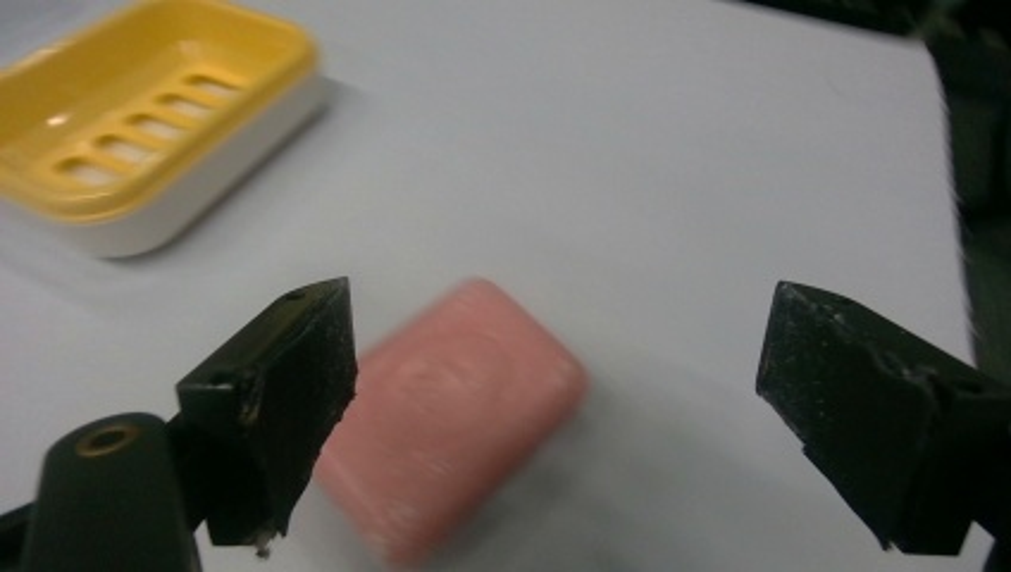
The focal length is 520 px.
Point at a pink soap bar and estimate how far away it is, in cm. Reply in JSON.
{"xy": [473, 384], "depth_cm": 14.3}
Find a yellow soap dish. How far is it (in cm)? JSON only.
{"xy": [156, 101], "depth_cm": 23.5}
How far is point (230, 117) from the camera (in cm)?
19.9
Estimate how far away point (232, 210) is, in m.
0.215
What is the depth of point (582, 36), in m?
0.318
